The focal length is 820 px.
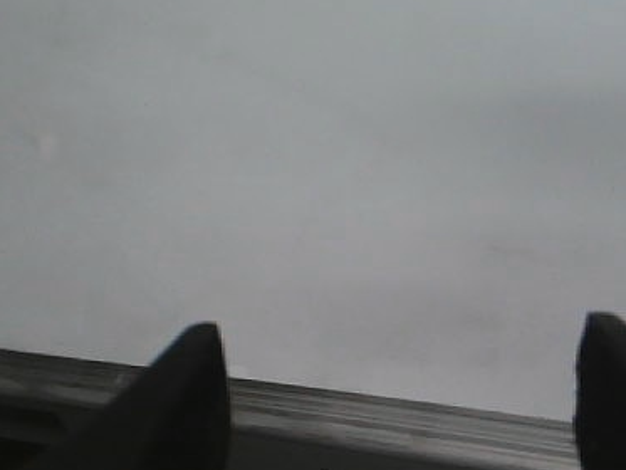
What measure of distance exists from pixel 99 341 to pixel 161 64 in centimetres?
12.1

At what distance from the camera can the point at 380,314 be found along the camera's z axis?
12.42 inches

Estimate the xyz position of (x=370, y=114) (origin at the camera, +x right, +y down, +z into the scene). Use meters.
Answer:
(0.022, -0.047, 0.322)

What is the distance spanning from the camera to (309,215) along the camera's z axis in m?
0.330

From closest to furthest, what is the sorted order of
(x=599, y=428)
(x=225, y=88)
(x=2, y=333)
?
(x=599, y=428) < (x=225, y=88) < (x=2, y=333)

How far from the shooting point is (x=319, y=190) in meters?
0.329

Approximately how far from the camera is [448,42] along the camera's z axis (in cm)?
31.0

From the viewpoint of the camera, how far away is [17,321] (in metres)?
0.384

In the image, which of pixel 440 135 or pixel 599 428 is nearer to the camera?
pixel 599 428

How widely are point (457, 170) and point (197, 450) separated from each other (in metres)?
0.220

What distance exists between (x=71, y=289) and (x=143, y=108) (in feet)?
0.275

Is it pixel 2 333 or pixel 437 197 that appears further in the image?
pixel 2 333

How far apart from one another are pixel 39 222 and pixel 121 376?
0.081 metres

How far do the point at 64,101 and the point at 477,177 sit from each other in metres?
0.195

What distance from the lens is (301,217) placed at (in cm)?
33.2

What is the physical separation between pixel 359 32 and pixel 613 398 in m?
0.250

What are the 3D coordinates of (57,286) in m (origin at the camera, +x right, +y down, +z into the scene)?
(-0.109, 0.021, 0.377)

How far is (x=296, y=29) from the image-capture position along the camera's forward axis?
338 millimetres

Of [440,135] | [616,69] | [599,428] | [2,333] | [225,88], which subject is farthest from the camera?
[2,333]

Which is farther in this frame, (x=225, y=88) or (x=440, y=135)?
(x=225, y=88)

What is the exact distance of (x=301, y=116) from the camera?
0.334 metres

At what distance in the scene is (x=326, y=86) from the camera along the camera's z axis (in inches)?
13.02

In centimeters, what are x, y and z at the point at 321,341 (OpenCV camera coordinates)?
(0.4, 4.1, 32.5)
